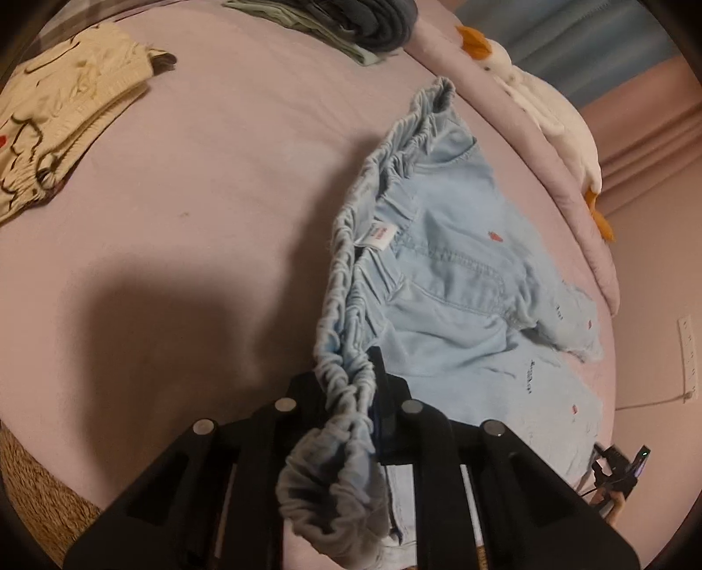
**Find the white goose plush. Give the pixel, then the depth in cm.**
(544, 105), 51 cm

**Need depth of the gathered elastic waistband at pixel (346, 280) from the camera. A rough figure will do. Use a full sentence.**
Relative to the camera, the gathered elastic waistband at pixel (346, 280) sits at a depth of 10 cm.

**Find the pink bed. Give the pixel, then the depth in cm.**
(210, 184), 12 cm

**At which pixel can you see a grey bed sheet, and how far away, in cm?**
I don't see any grey bed sheet in this image.

